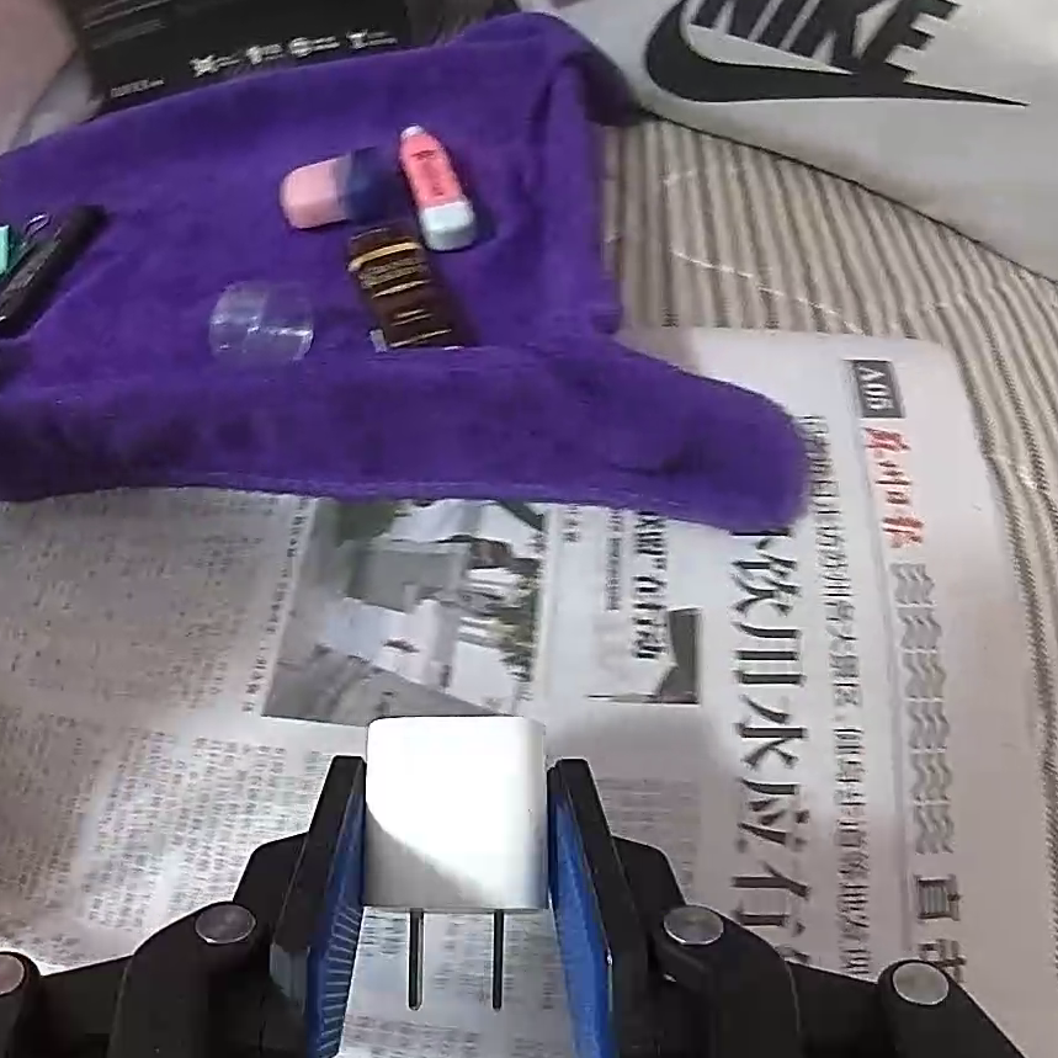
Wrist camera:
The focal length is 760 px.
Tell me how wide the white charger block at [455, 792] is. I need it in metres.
0.025
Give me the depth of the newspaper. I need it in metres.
0.147
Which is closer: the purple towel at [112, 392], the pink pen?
purple towel
